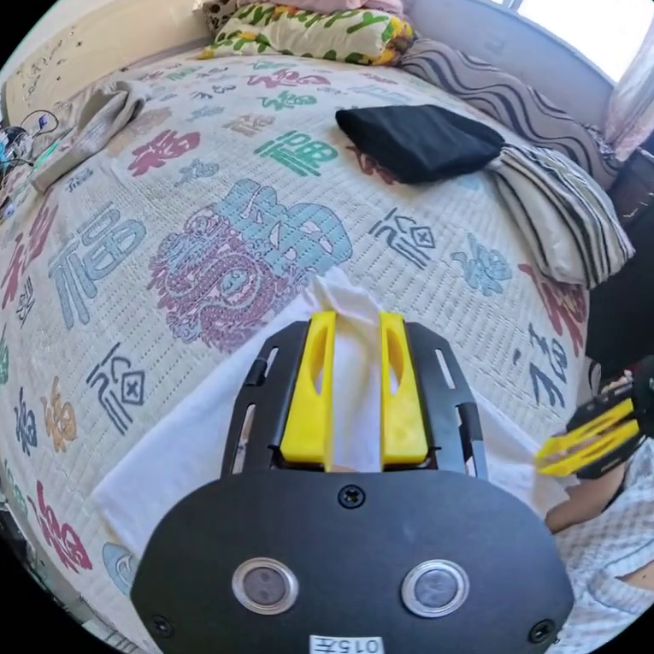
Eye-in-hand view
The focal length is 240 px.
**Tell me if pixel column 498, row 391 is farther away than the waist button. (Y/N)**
Waist button not visible.

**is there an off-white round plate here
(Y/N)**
N.

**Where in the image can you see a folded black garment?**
column 419, row 137

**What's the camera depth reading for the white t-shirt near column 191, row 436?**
6.7 inches.

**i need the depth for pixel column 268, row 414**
3.0 inches.

